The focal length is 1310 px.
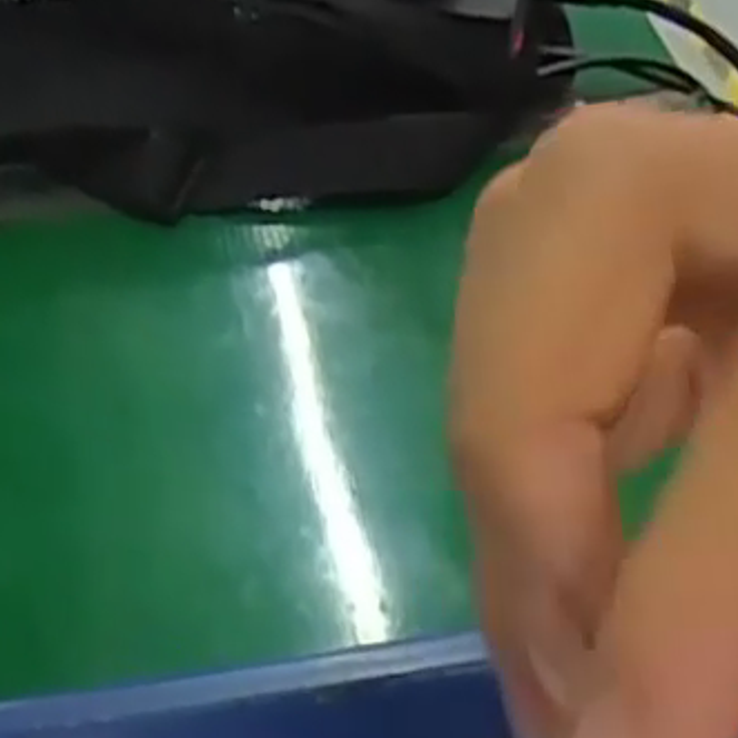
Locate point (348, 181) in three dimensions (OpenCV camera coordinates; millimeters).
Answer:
(-7, -62, 435)

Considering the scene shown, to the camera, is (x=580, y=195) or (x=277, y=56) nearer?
(x=580, y=195)

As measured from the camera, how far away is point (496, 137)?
17.68 inches

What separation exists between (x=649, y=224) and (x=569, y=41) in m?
0.370

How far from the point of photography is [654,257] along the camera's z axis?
4.97 inches

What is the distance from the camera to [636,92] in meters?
0.484

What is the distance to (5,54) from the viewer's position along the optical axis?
0.429m

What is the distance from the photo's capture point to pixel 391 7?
0.434 m

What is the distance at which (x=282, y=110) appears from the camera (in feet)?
1.449

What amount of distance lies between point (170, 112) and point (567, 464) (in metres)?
0.345

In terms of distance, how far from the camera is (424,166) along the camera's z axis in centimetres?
43.7

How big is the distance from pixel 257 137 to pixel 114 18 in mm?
60

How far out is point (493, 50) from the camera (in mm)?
439

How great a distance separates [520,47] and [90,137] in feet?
0.502

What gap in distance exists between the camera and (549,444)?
4.84 inches

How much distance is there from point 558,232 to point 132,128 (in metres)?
0.338

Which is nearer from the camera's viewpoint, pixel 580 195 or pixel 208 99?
pixel 580 195

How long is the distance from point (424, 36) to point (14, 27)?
135mm

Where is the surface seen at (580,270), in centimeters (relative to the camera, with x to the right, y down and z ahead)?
(2.0, -0.9, 12.6)

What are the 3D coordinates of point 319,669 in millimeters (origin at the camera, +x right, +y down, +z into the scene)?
(-11, 65, 282)

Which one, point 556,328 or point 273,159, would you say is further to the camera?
point 273,159
